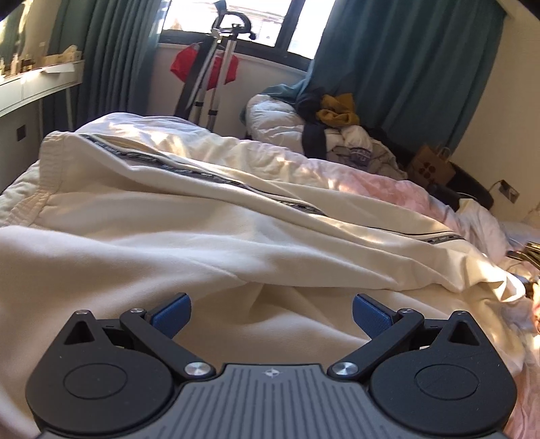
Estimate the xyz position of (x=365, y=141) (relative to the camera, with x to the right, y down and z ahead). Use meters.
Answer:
(0.454, -0.448, 1.101)

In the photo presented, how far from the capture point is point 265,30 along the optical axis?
1295 millimetres

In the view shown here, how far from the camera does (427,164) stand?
1.50m

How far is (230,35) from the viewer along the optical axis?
93.4 cm

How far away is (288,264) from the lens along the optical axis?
0.787ft

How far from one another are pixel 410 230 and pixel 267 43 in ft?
5.19

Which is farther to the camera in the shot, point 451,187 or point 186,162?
point 451,187

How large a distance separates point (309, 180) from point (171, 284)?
1.321ft

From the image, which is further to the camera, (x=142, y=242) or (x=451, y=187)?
(x=451, y=187)

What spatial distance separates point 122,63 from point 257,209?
1616 millimetres

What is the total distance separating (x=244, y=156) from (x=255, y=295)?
13.70 inches

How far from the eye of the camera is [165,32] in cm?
113.2

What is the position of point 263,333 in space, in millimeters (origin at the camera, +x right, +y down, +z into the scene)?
(-6, 80, 194)

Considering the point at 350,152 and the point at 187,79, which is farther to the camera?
the point at 350,152

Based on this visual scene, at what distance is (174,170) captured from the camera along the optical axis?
317 millimetres

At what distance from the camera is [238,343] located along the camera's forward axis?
0.613ft

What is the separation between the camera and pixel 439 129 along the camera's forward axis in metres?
1.58

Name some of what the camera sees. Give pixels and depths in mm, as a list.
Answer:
- cream jacket (189, 236): 245 mm
- bed (388, 184): 617 mm
- green curtain (405, 68): 1283 mm
